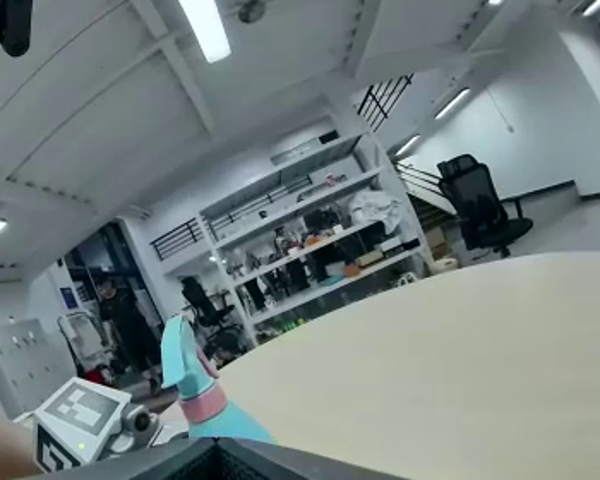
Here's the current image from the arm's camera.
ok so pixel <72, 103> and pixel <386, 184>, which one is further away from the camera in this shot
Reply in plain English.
It would be pixel <386, 184>.
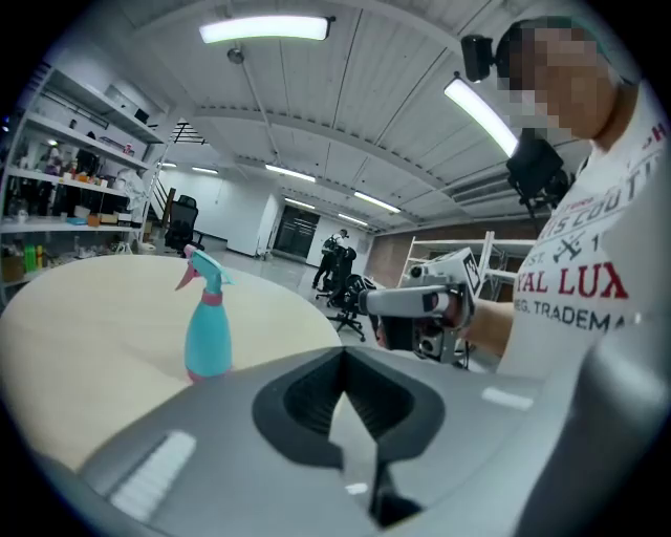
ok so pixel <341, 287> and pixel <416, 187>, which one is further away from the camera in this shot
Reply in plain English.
It would be pixel <416, 187>.
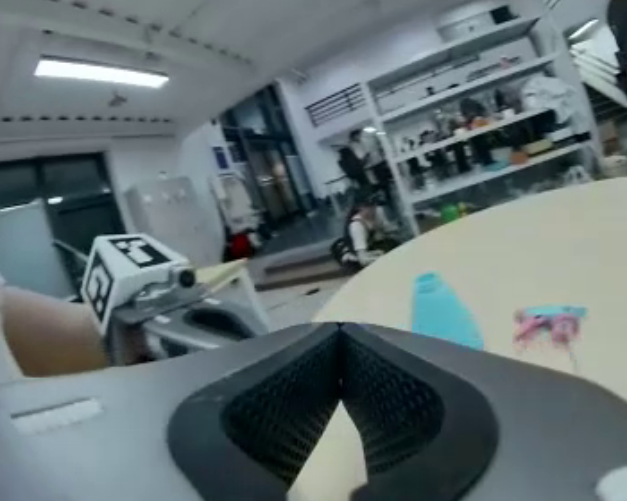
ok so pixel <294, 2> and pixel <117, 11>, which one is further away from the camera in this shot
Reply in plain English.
It would be pixel <294, 2>.
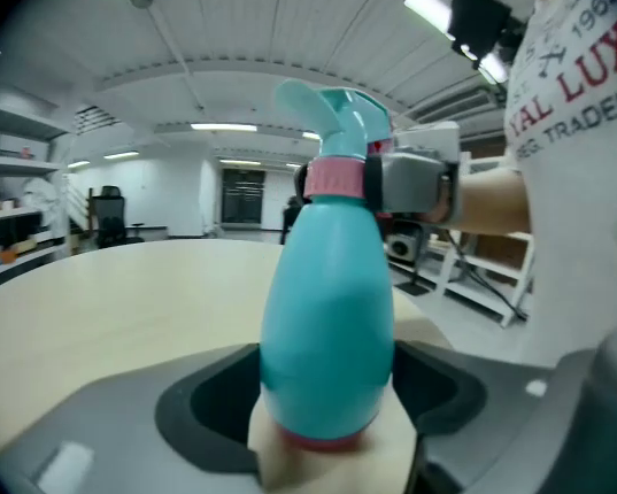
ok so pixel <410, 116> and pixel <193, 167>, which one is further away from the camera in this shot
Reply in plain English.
It would be pixel <193, 167>.
